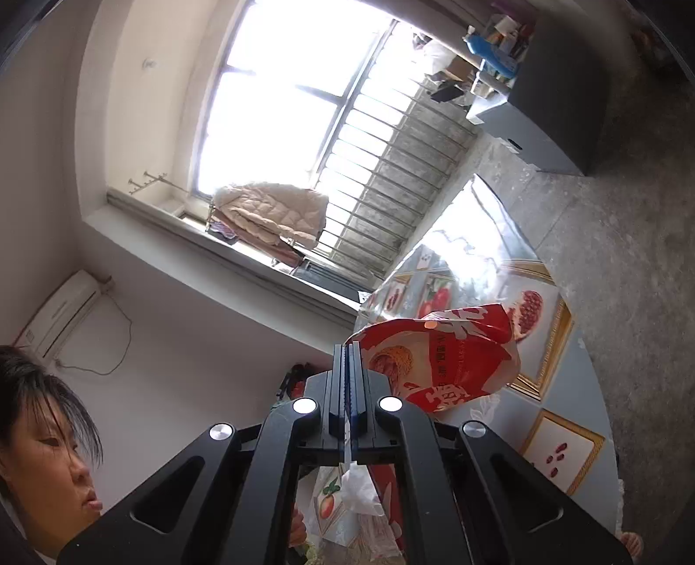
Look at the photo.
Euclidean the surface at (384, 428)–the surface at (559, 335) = 7 inches
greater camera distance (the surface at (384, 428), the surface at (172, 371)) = The surface at (172, 371)
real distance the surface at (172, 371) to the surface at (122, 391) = 17 inches
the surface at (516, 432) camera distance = 6 inches
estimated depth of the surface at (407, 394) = 6 inches
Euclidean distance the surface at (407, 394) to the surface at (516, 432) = 4 inches
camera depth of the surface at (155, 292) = 55 inches
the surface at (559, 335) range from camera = 6 inches
